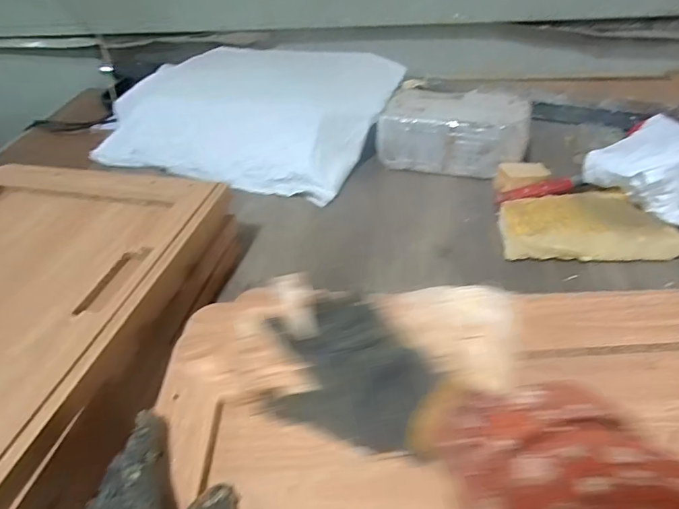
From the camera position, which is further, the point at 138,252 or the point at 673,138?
the point at 673,138

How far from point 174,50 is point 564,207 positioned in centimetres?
93.9

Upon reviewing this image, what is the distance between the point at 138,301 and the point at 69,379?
94mm

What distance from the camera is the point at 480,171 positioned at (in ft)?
2.456

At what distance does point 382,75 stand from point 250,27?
16.73 inches

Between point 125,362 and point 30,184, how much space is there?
34.4 centimetres

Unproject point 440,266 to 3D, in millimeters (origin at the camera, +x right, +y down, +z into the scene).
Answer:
(138, 16, 625)

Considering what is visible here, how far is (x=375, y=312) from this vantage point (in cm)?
39.4

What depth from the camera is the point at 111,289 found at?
487mm

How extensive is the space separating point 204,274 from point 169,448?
272mm

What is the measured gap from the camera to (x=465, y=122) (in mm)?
692

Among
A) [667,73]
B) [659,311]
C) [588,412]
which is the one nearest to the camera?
[588,412]

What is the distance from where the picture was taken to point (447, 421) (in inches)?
11.24

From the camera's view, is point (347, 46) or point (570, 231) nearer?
point (570, 231)

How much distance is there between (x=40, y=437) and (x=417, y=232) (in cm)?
50.9

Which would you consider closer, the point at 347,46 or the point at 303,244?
the point at 303,244

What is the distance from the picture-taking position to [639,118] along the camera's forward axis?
0.785 m

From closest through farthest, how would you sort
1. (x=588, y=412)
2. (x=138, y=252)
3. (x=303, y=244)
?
(x=588, y=412)
(x=138, y=252)
(x=303, y=244)

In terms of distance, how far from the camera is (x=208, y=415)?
357 mm

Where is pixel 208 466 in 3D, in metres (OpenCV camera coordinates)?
(-0.095, 0.154, 0.334)

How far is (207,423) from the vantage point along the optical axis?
1.156 feet

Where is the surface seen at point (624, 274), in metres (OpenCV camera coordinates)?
(0.362, 0.025, 0.586)

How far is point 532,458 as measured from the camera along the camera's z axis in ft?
0.810
